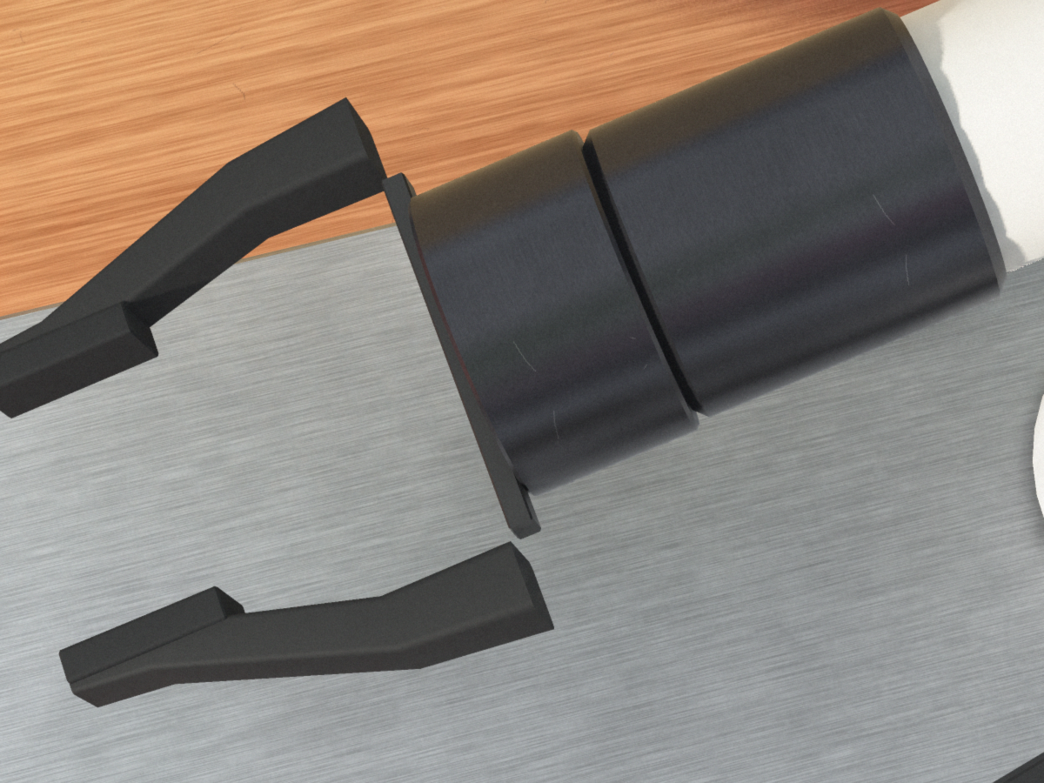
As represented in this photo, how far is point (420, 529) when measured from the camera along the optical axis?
81.8cm

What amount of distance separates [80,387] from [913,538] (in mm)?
231

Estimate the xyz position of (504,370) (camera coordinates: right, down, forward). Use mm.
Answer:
(-4, -5, 674)

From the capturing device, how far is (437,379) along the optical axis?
0.83 metres

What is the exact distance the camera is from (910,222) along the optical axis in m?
0.67

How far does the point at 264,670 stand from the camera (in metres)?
0.70

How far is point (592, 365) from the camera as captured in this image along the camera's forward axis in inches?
26.56

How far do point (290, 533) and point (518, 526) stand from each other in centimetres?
14.0

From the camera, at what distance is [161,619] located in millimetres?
697

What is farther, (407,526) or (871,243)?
(407,526)

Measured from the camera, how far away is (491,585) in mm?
682

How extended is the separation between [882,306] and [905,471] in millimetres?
152

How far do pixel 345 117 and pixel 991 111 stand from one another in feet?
0.51

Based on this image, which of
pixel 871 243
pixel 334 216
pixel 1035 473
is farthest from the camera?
pixel 334 216

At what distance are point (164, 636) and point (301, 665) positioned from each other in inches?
1.27

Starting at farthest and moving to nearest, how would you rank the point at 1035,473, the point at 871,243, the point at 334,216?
the point at 334,216 > the point at 1035,473 > the point at 871,243

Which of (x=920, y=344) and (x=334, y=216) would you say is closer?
(x=920, y=344)

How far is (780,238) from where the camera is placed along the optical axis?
669 mm

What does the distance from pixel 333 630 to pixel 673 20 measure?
60.8cm

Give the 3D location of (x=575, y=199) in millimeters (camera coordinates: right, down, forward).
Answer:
(12, -43, 677)

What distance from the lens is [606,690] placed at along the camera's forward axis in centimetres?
80.2

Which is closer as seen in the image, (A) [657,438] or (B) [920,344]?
(A) [657,438]

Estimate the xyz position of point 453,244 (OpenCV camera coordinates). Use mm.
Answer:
(-15, -33, 681)
